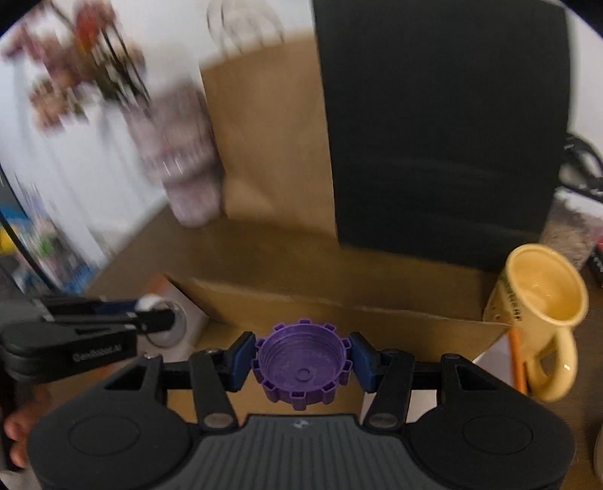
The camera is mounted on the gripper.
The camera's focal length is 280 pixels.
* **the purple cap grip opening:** 44 millimetres.
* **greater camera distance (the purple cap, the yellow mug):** The yellow mug.
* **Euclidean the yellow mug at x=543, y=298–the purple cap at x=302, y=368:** 218 millimetres.
